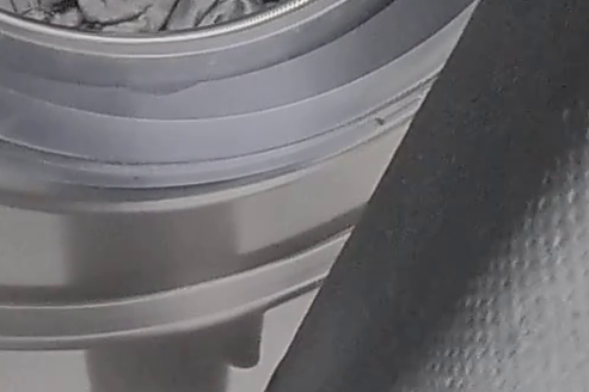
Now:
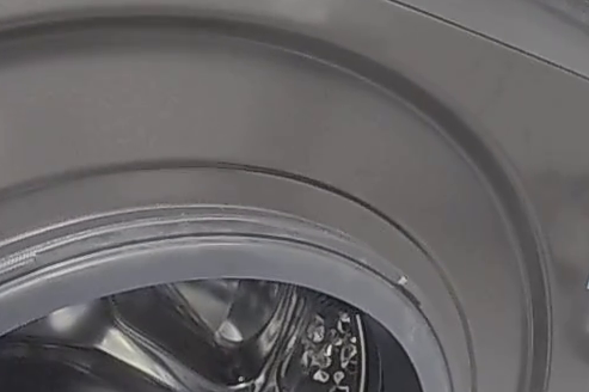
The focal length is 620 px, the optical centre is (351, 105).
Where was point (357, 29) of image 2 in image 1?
out of view
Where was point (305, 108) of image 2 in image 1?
out of view
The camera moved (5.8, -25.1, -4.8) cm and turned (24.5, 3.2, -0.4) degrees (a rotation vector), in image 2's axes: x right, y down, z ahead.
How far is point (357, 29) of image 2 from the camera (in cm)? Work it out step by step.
In image 1: out of view, so can't triangulate
Estimated depth ≈ 22.2 cm
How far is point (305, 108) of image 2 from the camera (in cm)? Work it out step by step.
In image 1: out of view, so can't triangulate
Estimated depth ≈ 22.6 cm
